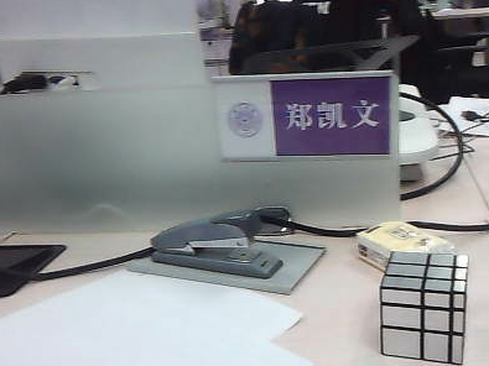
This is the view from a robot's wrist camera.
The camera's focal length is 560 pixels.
> How broad is the silver cube located at (424, 307) (m)?
0.058
> How far away does the silver cube located at (424, 307) sit from the point where this was shot (m)?
0.384
